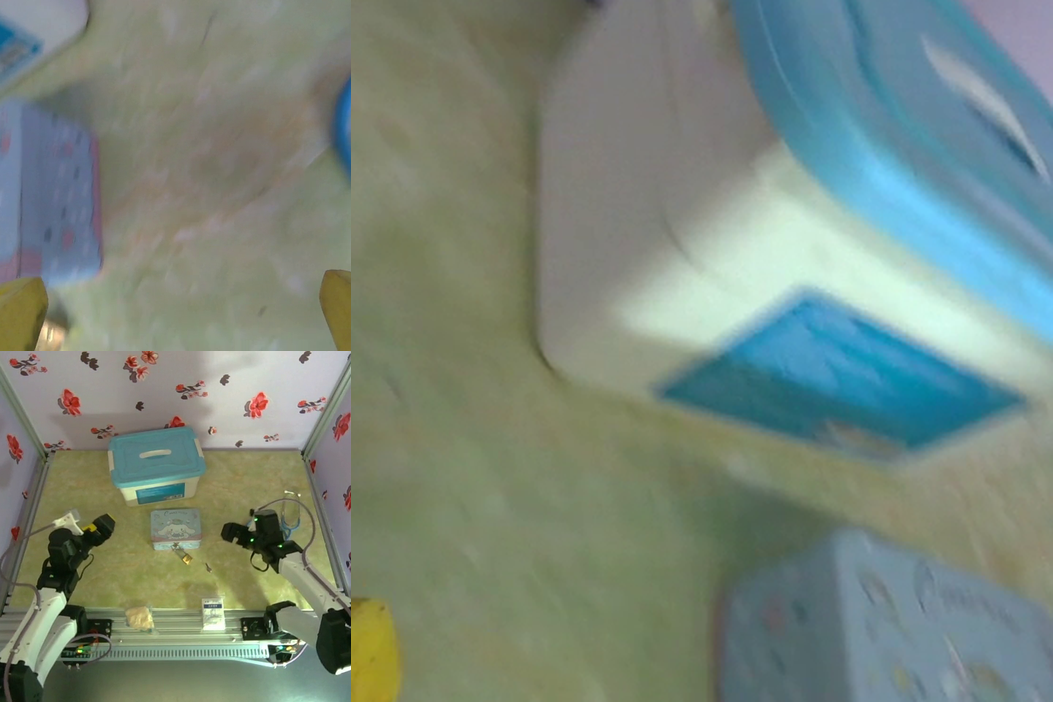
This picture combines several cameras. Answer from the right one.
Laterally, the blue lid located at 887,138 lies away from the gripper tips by three centimetres right.
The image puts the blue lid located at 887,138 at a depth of twenty-two centimetres.
